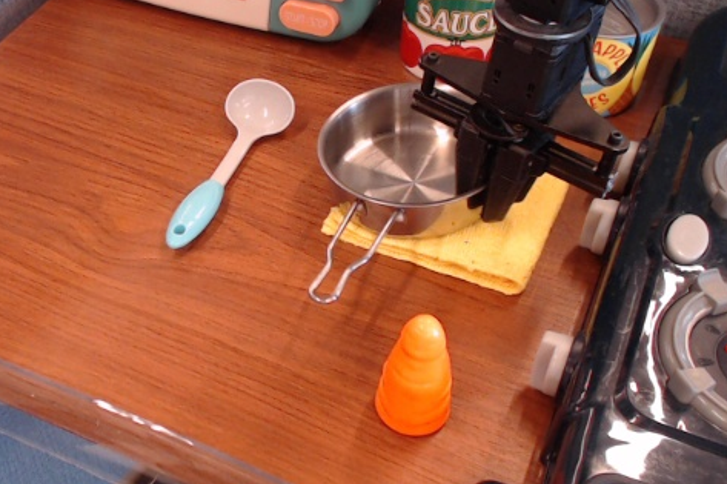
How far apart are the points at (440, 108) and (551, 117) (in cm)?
5.9
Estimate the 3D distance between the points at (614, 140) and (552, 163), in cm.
3.1
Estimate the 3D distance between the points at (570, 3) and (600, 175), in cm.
8.1
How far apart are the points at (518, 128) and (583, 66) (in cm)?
3.9
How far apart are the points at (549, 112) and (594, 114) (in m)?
0.02
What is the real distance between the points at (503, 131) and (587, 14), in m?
0.07
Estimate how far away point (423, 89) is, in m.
0.46
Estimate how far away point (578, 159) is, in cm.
42.0
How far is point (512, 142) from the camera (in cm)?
43.3
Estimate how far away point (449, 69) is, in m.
0.44
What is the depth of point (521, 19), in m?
0.38
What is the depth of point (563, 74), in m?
0.41
